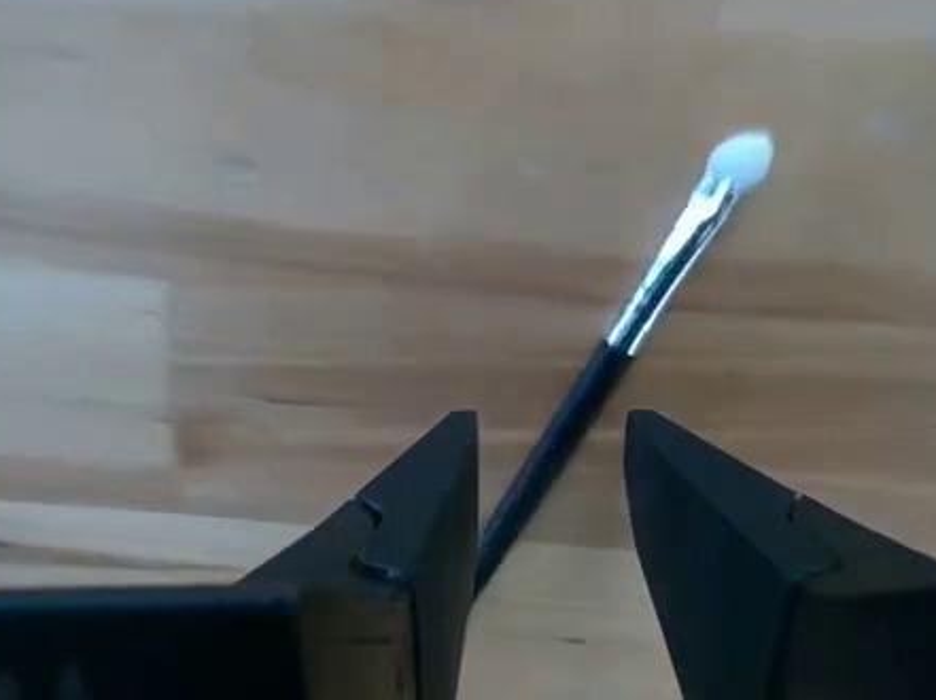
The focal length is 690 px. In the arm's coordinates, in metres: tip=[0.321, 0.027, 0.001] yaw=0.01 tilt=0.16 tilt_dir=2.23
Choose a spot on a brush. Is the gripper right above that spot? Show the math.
Brush: at (652, 308)
Going straight down, the gripper lands at: (563, 412)
Offset right in the picture ~ 0.014 m
Offset up in the picture ~ 0.018 m
Picture right, in the arm's axes = (cos(yaw), sin(yaw)) = (cos(0.01), sin(0.01)) = (1.000, 0.010)
Picture up, in the arm's axes = (-sin(yaw), cos(yaw)) = (-0.010, 1.000)
Move = offset right * picture right + offset up * picture up = 0.014 * (1.000, 0.010) + 0.018 * (-0.010, 1.000) = (0.014, 0.018) m
Goal = tip + move = (0.321, 0.027) + (0.014, 0.018) = (0.335, 0.045) m
Length of the move = sqrt(0.014**2 + 0.018**2) = 0.023 m
Lined up (within 0.02 m)? 0.023 >= 0.02, so no
